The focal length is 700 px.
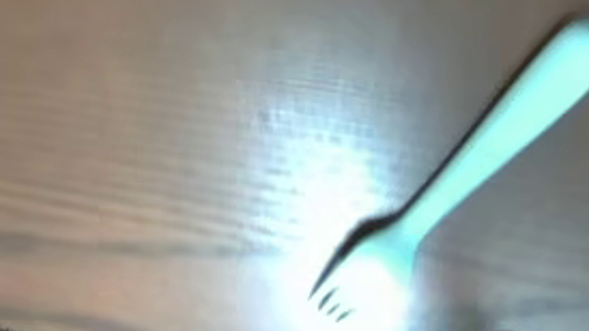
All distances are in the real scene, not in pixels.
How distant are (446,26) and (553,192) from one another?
0.253 ft

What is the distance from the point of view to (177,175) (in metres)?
0.29

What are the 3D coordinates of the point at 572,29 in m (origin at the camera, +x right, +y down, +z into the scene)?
(0.096, -0.048, 0.247)

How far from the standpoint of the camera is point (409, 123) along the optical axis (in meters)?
0.27

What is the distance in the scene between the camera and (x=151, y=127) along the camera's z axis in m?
0.28

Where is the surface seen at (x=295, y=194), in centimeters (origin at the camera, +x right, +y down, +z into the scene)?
(0.0, 1.1, 28.8)

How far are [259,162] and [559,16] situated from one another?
4.88 inches

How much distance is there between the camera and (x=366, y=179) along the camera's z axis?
0.28 metres

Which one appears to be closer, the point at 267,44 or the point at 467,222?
the point at 267,44

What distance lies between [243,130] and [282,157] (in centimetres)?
1.9

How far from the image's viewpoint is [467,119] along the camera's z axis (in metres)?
0.27

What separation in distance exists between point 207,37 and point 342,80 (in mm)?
54

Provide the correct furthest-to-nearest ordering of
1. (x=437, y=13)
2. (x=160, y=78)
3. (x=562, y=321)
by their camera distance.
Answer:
(x=562, y=321), (x=160, y=78), (x=437, y=13)

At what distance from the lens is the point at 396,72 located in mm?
263

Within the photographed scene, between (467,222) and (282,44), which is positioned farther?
(467,222)

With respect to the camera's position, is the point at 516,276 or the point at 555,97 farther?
the point at 516,276

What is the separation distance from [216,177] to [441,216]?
0.300 feet

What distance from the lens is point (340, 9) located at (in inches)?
10.09

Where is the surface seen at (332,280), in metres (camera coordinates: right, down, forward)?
(0.015, 0.047, 0.292)

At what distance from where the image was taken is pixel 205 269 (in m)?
0.31

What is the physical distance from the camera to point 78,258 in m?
0.31

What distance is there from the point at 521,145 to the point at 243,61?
0.11m

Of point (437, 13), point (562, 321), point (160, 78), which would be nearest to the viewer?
point (437, 13)
